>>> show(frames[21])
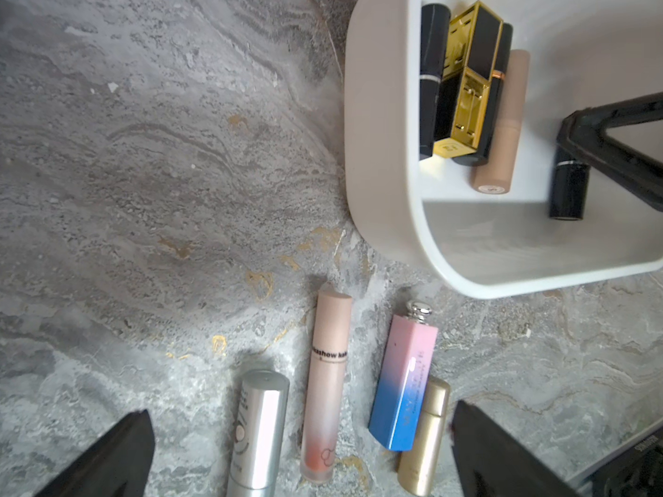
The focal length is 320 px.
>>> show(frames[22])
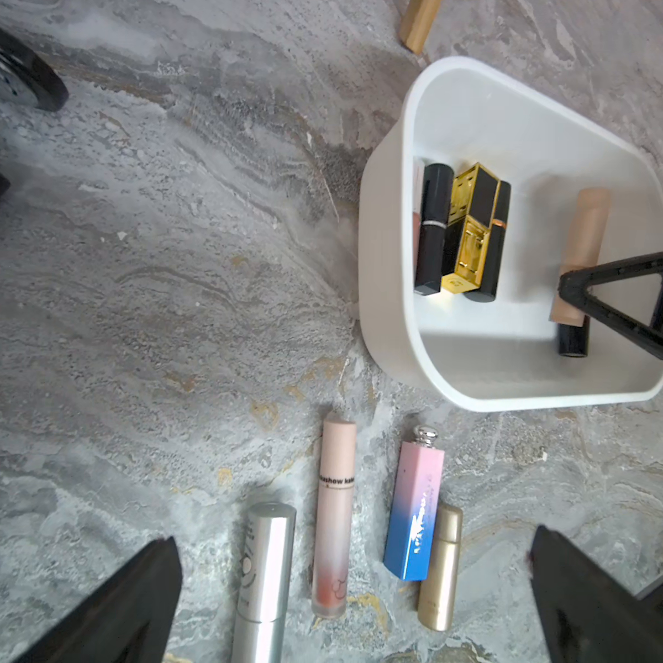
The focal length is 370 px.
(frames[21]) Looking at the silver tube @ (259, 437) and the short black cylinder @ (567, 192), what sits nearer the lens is the silver tube.
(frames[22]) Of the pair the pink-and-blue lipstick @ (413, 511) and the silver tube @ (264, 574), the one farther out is the pink-and-blue lipstick.
